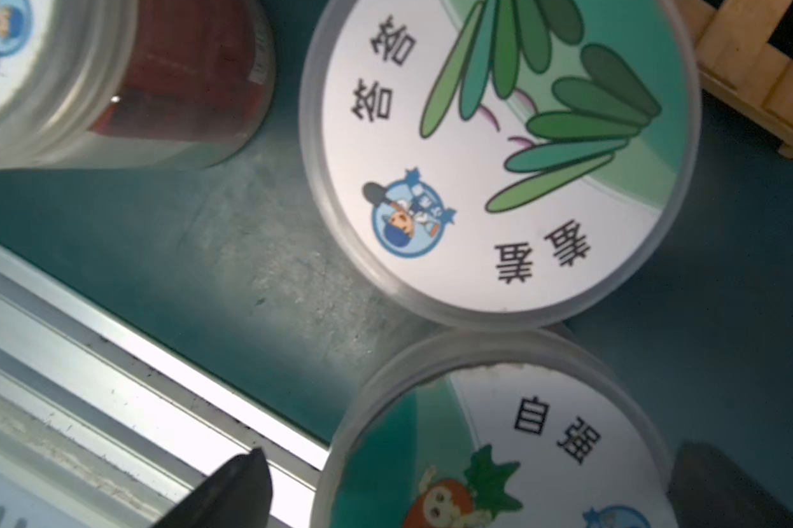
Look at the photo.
My fingers need to get to the container at 509,514. Left or right, up or down, forward or back, by how much each? Answer in cm. right by 1.0, down by 0.3, back by 0.5
How far off is the leaf-lid jar at 499,110 from whoever took this picture? Answer in cm. Number only. 8.9
Please report the left/right offset of the leaf-lid jar at 499,110 from the gripper. Answer in cm. right by 0.7
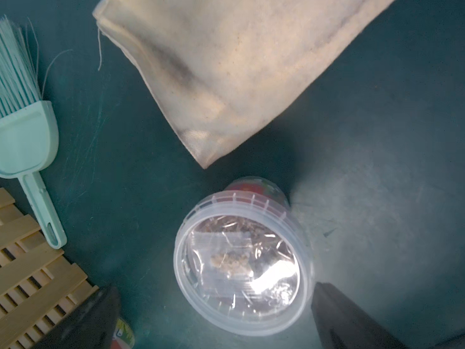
My fingers need to get to the mint brush at 10,131. Left or right, up or down, forward or back, by how much each? Answer in cm. left by 20.2, up by 3.3, forward by 14.3
How far off is the beige cloth bag at 237,81 from whoever took this picture? Answer in cm. Number only. 13.4
Please report the left/right offset of the beige cloth bag at 237,81 from the gripper. Answer in cm. right by 1.4
